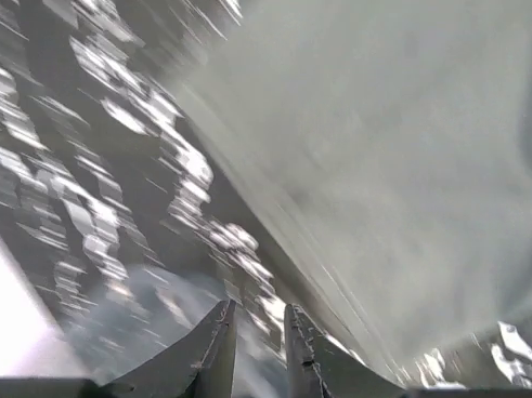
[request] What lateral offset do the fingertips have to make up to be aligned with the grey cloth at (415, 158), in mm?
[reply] 103 mm right
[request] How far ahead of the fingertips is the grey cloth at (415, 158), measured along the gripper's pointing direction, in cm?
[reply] ~15.7 cm
